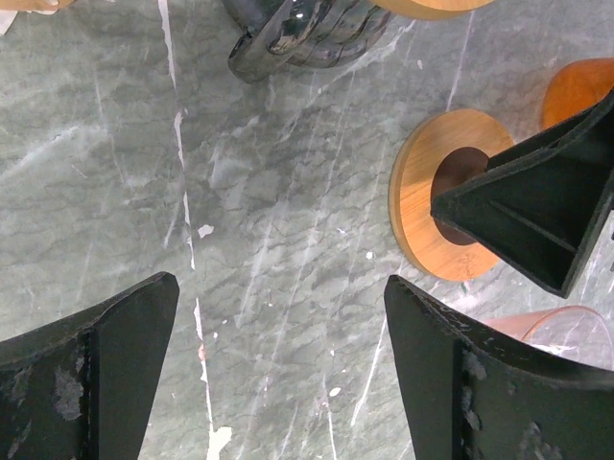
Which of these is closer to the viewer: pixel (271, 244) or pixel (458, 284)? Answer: pixel (271, 244)
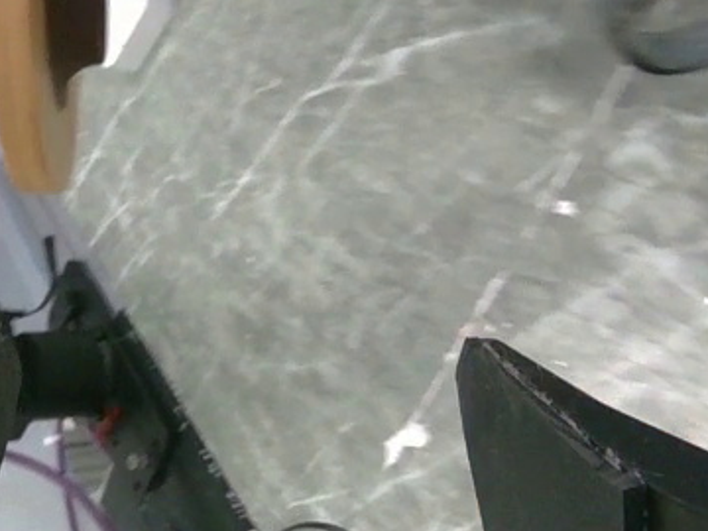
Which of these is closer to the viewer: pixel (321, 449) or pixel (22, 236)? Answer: pixel (321, 449)
